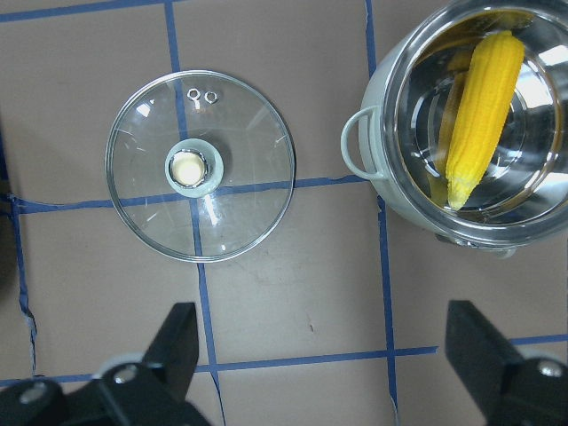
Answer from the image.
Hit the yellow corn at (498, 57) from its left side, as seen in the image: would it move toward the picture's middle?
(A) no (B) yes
(A) no
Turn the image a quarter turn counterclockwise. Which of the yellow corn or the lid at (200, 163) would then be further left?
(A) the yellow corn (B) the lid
(A) the yellow corn
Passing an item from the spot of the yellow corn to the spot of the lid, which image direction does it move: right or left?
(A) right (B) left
(B) left
